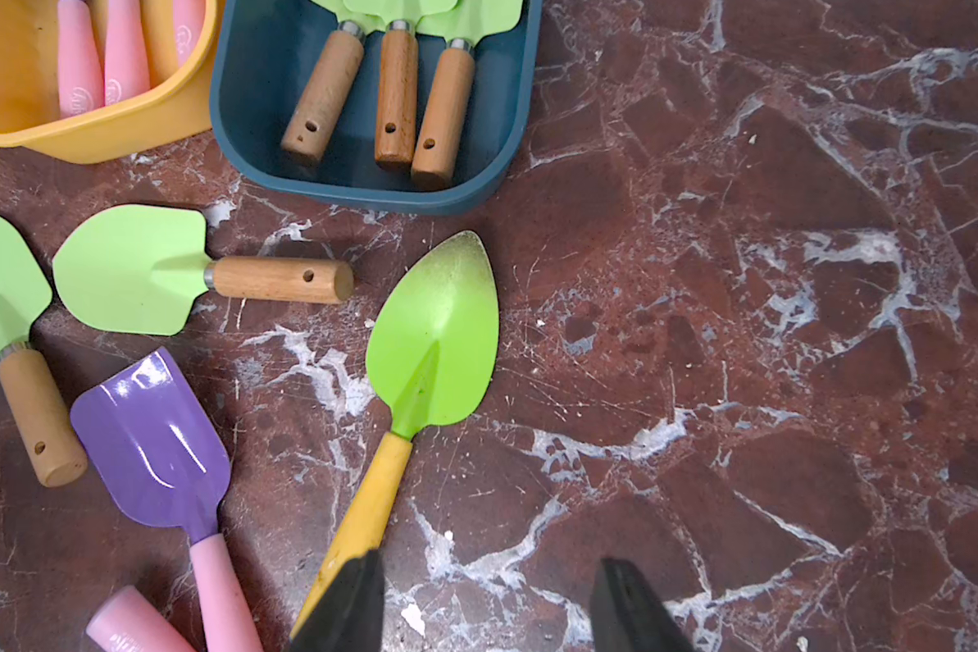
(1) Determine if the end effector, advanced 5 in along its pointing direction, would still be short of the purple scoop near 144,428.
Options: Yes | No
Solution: Yes
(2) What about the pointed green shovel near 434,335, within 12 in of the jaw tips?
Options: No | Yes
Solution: Yes
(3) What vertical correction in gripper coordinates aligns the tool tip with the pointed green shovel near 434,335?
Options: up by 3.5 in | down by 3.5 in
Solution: down by 3.5 in
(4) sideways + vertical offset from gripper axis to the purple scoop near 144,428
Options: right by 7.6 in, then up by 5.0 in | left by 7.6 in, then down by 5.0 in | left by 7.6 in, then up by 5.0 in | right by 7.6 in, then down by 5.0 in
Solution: left by 7.6 in, then down by 5.0 in
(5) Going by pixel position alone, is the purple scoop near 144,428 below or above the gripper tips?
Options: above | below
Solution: above
